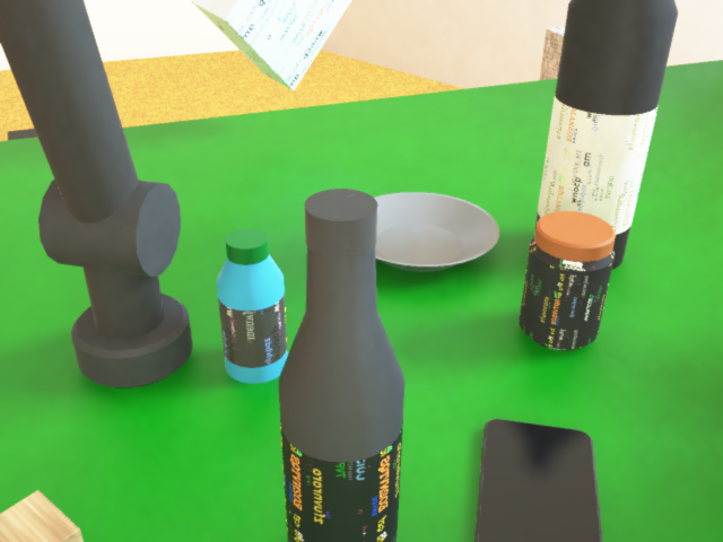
In this image, the depth of the plate at (430, 230) is roughly 76.7 cm.
The plate at (430, 230) and the jar at (566, 279) are 22.5 cm apart.
Relative to the jar at (566, 279), point (241, 116) is further back by 49.7 cm.
